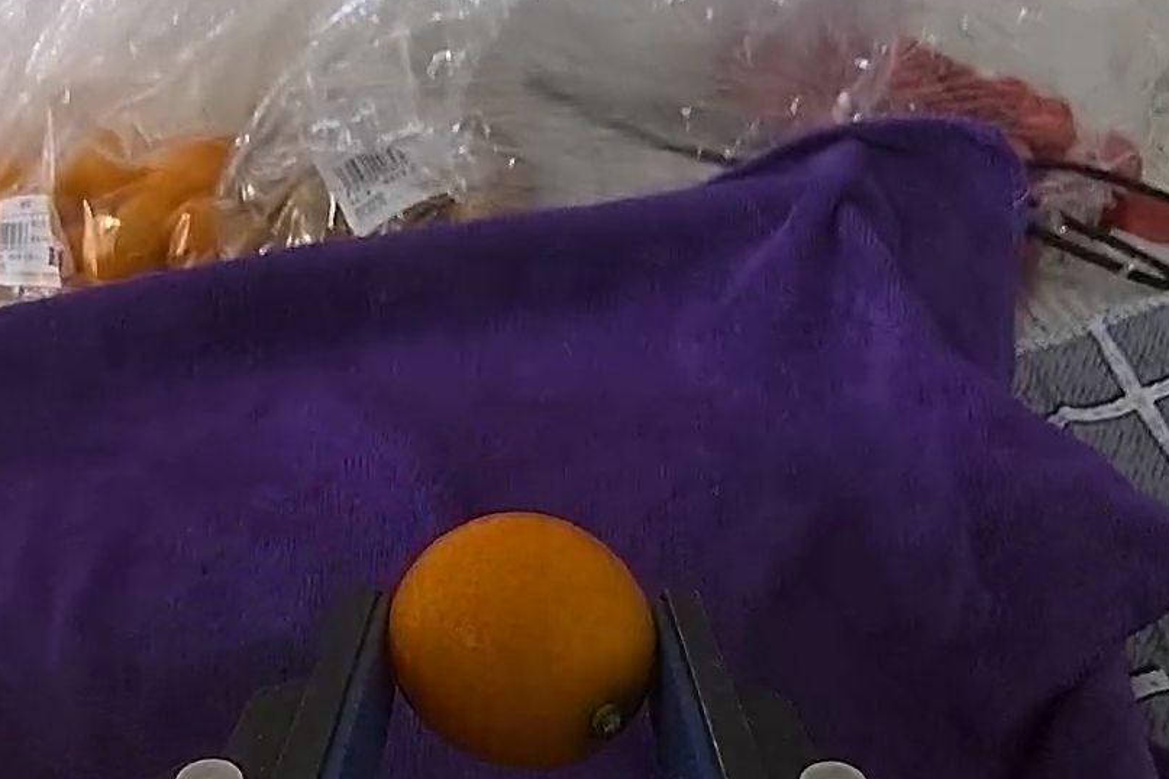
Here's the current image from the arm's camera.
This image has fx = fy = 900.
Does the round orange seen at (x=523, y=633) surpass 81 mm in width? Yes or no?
No
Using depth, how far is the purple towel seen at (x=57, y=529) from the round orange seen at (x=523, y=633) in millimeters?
My estimate is 178 mm.
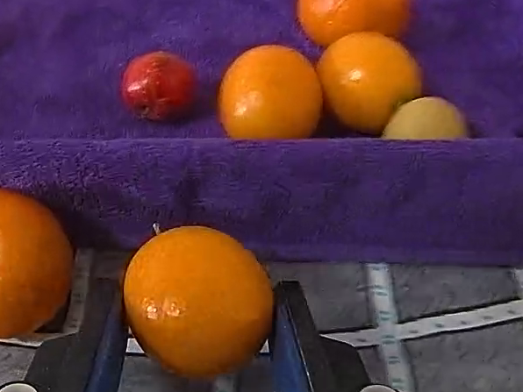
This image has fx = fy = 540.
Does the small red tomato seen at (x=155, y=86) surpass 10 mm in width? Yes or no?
Yes
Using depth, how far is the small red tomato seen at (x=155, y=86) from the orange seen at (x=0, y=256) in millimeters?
My estimate is 79 mm.
